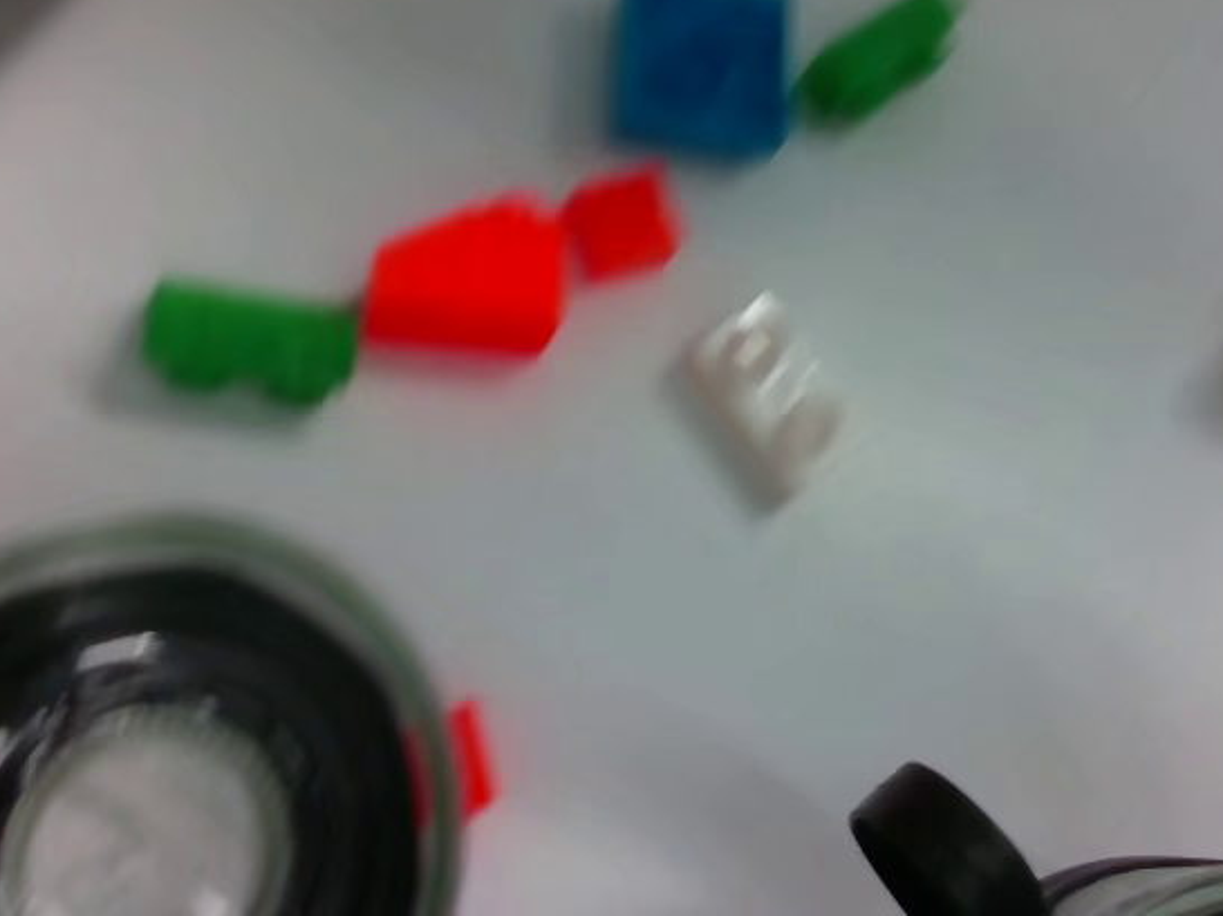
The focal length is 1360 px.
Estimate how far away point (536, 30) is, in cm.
25.4
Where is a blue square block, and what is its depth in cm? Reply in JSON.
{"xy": [702, 86], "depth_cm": 24.9}
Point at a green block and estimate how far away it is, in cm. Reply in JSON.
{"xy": [213, 339], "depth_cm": 20.8}
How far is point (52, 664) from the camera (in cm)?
18.1
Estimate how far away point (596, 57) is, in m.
0.255
